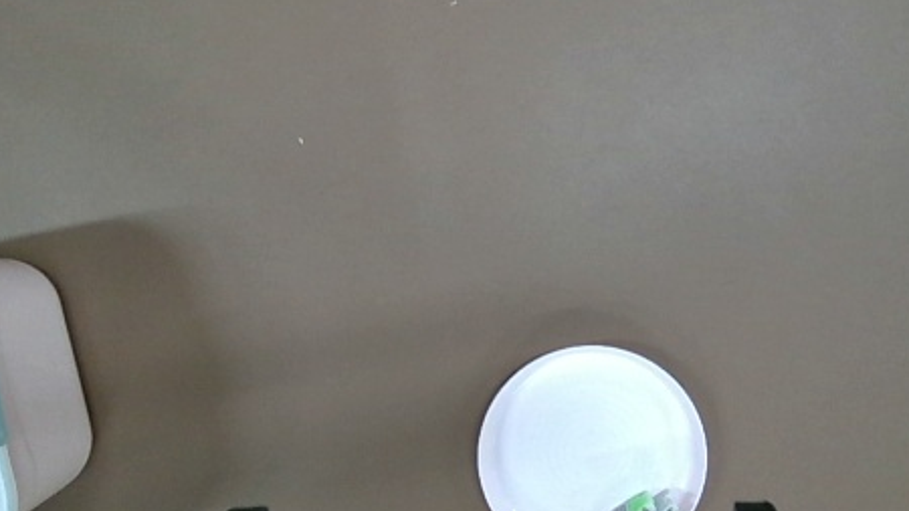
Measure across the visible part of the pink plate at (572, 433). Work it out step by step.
Actual span ≈ 18.4 cm
Edge pixels: (477, 458), (705, 458)
Apparent span = 705 − 477 = 228 px
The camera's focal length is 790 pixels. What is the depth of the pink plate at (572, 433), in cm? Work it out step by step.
Distance = focal length × actual span ÷ apparent span = 790 × 18.4 ÷ 228 = 63.8 cm
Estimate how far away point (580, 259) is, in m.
0.64
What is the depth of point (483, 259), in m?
0.64
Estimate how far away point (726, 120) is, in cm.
62.7
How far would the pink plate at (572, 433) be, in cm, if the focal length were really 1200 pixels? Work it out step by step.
Distance = focal length × actual span ÷ apparent span = 1200 × 18.4 ÷ 228 = 96.8 cm
